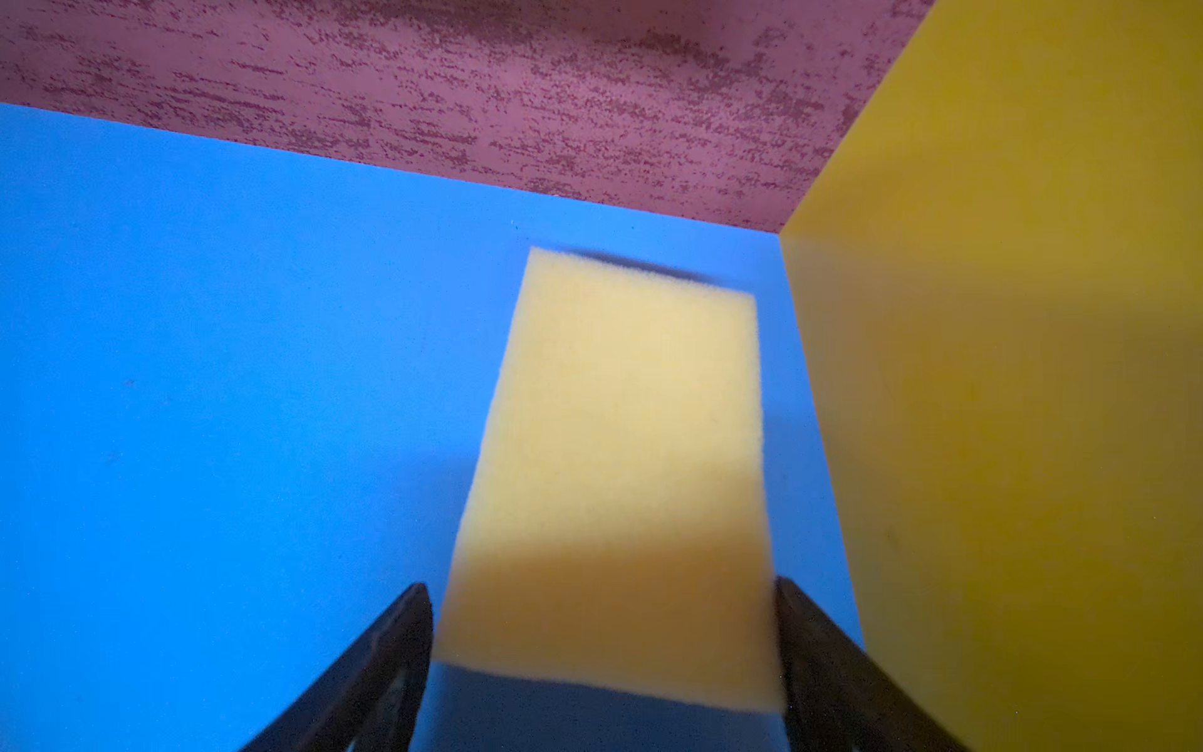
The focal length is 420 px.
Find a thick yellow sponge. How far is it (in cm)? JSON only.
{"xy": [611, 583], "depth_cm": 8.6}
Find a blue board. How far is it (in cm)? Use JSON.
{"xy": [257, 309], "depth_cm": 13.5}
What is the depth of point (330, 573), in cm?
10.6
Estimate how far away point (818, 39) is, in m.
0.268
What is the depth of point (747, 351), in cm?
11.7
